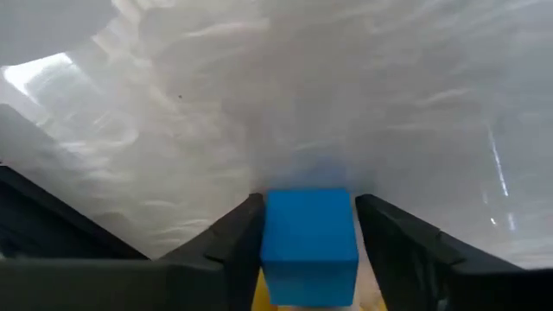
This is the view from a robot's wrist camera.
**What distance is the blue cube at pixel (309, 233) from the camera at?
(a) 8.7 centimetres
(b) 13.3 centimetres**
(a) 8.7 centimetres

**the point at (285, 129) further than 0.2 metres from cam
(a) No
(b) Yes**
(a) No

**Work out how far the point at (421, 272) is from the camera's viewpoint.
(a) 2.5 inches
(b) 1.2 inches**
(a) 2.5 inches

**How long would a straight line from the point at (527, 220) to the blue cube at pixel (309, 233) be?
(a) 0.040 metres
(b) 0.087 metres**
(b) 0.087 metres

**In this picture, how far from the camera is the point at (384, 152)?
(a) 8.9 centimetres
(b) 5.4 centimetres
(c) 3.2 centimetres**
(a) 8.9 centimetres

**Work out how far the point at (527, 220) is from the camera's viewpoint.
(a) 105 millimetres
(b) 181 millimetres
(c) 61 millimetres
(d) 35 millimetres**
(a) 105 millimetres

